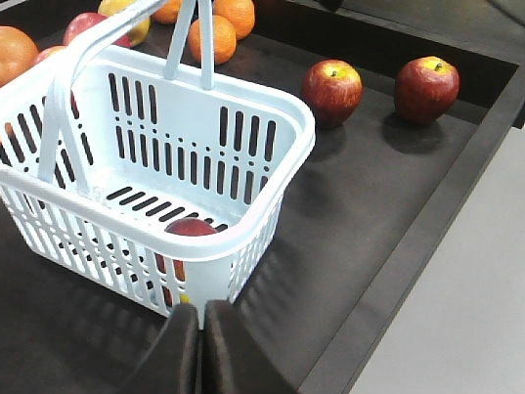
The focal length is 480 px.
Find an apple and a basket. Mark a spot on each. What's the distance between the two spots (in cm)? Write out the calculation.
Apple: at (191, 227), depth: about 41.3 cm
Basket: at (95, 210), depth: about 32.7 cm
Difference in the image plane: about 6.4 cm
Depth difference = 41.3 - 32.7 = 8.6 cm
Total distance = sqrt(difference in the image plane^2 + depth difference^2) = sqrt(6.4^2 + 8.6^2) = 10.7 cm
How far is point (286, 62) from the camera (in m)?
0.759
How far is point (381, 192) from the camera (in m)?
0.549
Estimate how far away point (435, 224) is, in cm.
42.4
